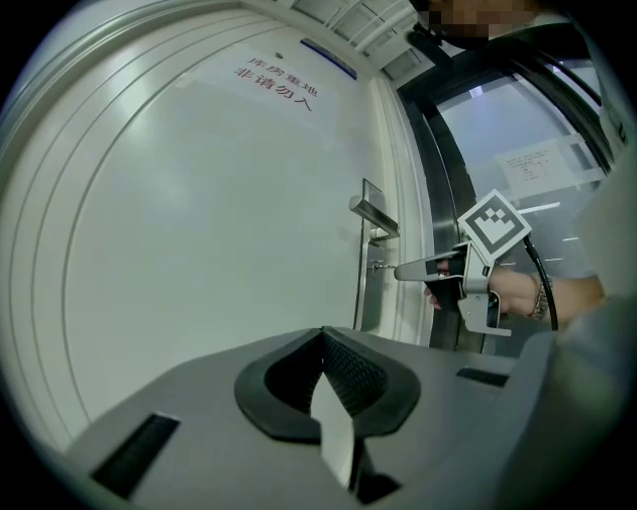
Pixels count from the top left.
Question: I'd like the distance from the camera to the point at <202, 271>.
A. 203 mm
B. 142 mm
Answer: B. 142 mm

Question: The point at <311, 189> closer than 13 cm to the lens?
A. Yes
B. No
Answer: B. No

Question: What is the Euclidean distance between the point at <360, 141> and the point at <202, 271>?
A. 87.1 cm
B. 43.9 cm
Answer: B. 43.9 cm

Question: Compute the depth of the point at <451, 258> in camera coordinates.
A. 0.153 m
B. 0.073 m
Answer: A. 0.153 m

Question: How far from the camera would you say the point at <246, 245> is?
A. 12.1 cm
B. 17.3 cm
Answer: B. 17.3 cm

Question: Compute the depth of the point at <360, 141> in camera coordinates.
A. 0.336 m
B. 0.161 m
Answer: A. 0.336 m

